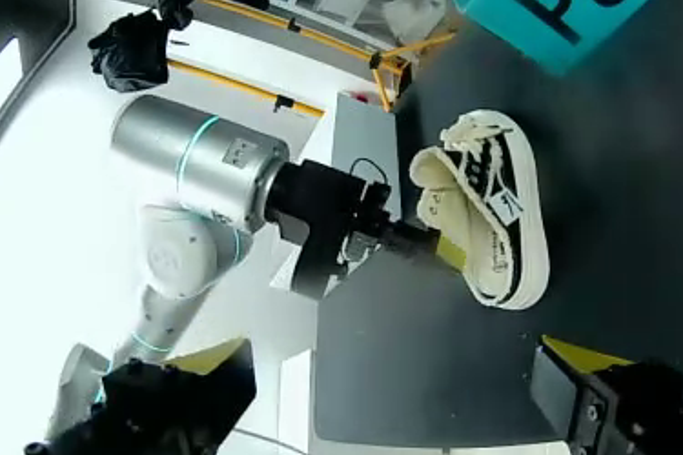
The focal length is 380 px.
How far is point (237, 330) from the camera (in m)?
1.584
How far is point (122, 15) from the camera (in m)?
1.782
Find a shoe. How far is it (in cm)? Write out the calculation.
Pixel: (498, 212)
Edges: (422, 222), (539, 204)
Apparent size = √((539 - 422)² + (222 - 204)²) = 118 px
True size ≈ 12.6 cm
Distance = focal length × true size / apparent size = 380 × 12.6 / 118 = 40.6 cm
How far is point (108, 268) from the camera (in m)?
1.363
